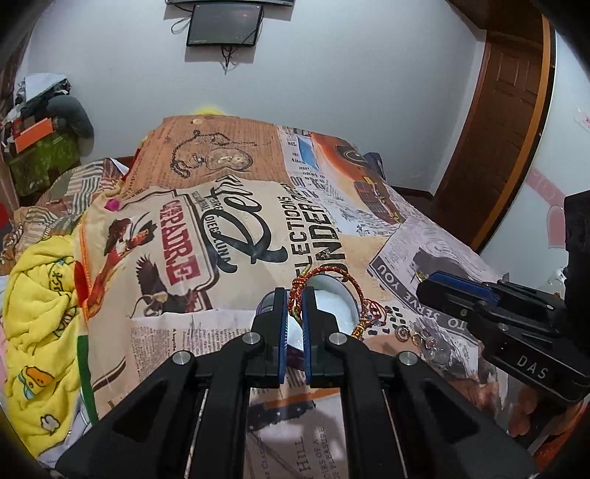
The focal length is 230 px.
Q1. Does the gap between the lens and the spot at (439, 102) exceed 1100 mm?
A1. Yes

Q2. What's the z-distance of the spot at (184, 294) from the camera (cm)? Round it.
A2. 21

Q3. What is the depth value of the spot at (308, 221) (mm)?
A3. 326

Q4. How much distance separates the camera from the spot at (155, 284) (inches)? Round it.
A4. 8

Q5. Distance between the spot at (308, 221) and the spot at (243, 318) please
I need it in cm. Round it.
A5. 17

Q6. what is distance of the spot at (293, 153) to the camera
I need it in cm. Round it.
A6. 66

